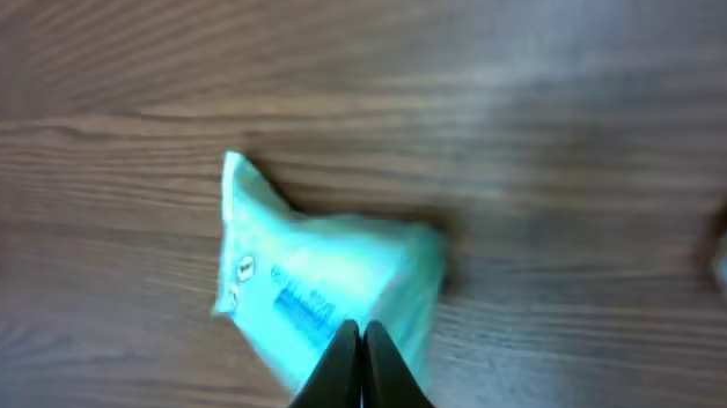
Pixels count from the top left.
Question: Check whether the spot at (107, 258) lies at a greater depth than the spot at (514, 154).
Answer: Yes.

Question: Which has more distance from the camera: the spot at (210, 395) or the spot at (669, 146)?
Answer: That would be the spot at (210, 395).

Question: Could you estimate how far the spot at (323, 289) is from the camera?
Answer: That's 5.4 inches.

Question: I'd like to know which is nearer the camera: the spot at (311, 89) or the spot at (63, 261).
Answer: Looks like the spot at (311, 89).

